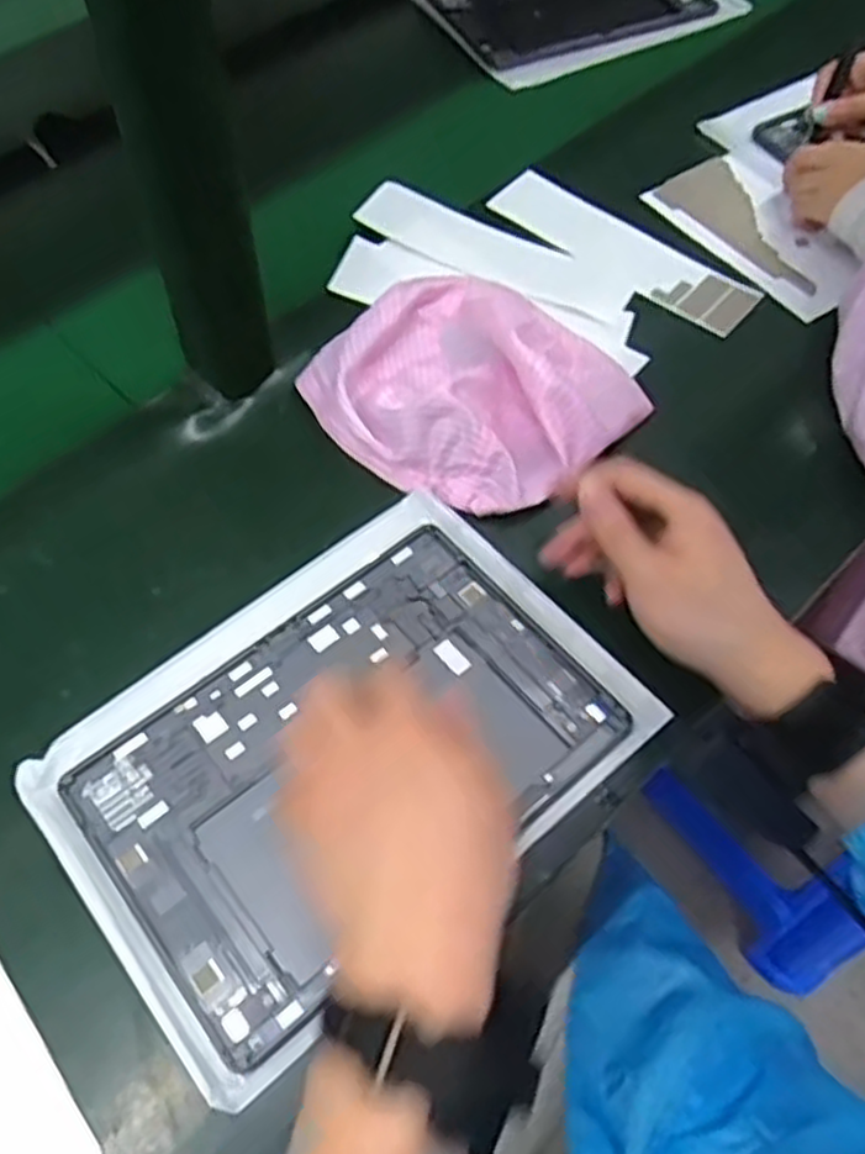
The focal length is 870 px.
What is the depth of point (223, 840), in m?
0.451
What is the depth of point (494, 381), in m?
0.558
